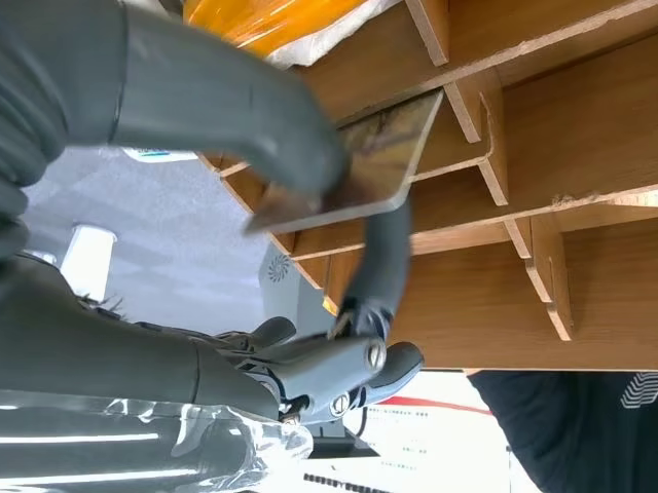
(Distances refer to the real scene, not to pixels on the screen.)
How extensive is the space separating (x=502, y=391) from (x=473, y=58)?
2.212 feet

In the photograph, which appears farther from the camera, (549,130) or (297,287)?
(297,287)

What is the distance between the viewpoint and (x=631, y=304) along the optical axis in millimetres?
185

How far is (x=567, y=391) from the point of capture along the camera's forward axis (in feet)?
2.256

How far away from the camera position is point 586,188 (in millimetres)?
135

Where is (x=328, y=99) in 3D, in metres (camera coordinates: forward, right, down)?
(0.152, 0.000, -0.049)

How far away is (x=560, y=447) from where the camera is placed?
675 millimetres

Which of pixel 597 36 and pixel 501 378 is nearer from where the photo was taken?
pixel 597 36

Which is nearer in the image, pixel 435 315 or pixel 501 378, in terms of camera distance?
pixel 435 315

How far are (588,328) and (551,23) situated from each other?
134 millimetres

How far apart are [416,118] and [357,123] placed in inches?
0.92

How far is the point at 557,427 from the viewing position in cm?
67.7

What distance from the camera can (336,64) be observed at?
0.155m

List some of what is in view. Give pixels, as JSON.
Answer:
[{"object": "card", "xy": [366, 171]}]

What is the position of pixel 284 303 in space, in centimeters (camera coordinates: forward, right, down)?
(136.0, -13.3, 16.9)

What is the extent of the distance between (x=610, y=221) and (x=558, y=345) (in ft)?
0.192

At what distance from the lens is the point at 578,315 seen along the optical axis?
0.643 feet

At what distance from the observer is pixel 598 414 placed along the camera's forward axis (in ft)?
2.193
